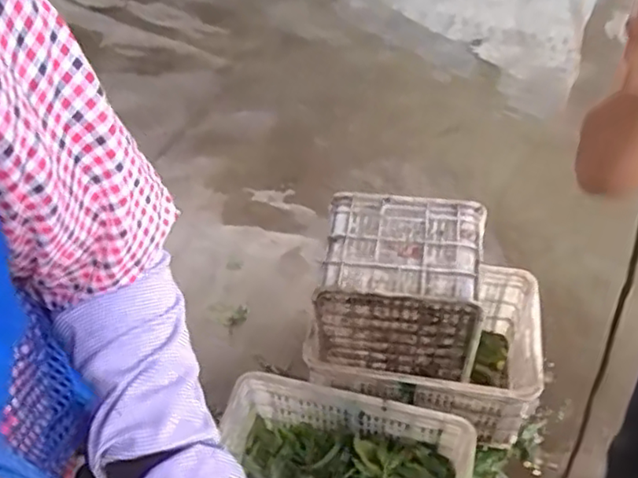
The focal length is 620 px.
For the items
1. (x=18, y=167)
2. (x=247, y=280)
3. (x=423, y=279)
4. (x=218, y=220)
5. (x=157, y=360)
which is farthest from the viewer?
(x=218, y=220)

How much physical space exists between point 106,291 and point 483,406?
4.064 ft

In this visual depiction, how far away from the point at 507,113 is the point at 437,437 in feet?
4.664

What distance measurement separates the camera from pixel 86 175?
1.143ft

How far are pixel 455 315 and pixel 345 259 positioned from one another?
26.2cm

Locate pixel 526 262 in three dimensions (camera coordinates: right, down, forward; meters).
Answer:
(0.672, 0.075, 2.017)

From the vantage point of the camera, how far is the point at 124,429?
1.236ft

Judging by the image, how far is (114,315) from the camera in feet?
1.315

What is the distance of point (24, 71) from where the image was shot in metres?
0.282

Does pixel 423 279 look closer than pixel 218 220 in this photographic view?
Yes

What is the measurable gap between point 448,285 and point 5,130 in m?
1.095

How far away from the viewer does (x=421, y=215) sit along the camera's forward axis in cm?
141.6

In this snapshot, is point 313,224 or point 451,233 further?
point 313,224

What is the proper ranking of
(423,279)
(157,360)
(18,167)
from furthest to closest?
(423,279), (157,360), (18,167)

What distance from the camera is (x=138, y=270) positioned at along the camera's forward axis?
40.0 centimetres

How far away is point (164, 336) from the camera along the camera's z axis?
0.412m

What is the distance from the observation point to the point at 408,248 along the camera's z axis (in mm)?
1356

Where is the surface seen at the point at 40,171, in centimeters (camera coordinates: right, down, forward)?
(-12.9, -3.1, 28.9)

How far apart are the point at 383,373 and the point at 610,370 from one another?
0.704 metres

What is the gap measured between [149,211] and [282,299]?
1589 mm

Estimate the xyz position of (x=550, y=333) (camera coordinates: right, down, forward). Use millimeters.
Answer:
(741, 304, 1997)

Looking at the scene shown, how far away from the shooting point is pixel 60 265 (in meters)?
0.372

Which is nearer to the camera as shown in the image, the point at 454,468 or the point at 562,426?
the point at 454,468
